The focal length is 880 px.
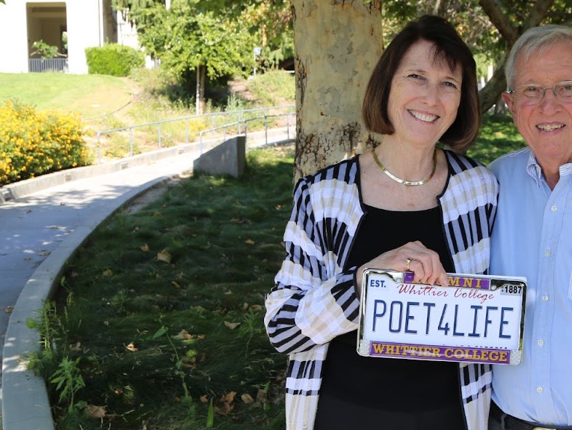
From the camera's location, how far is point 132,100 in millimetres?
32383

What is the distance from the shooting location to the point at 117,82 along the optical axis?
35.9 metres

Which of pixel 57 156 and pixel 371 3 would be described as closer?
pixel 371 3

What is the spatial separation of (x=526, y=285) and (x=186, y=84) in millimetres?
30931

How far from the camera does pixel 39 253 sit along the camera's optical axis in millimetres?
10905

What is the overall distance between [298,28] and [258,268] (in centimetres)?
505

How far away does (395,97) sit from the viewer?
258cm

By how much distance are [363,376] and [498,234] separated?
580 millimetres

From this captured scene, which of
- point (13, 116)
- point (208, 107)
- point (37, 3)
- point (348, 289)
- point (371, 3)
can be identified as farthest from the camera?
point (37, 3)

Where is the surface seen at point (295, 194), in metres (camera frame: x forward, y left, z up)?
(2.69, -0.03, 0.06)

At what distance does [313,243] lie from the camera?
2.56 metres

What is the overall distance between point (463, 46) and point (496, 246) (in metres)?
0.59

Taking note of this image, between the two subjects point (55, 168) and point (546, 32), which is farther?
point (55, 168)

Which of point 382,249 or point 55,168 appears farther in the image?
point 55,168

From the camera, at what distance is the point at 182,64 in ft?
97.8

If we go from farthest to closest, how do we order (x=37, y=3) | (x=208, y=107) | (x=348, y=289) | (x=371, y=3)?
(x=37, y=3), (x=208, y=107), (x=371, y=3), (x=348, y=289)

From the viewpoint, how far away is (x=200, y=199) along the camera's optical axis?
1409cm

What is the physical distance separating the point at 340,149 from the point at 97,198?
11198mm

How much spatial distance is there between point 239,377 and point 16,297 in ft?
12.6

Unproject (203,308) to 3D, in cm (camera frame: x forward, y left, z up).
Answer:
(788, 73, -83)

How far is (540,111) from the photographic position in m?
2.45

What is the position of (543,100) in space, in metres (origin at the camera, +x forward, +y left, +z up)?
(2.46, -0.73, 0.32)

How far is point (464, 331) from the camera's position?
235cm
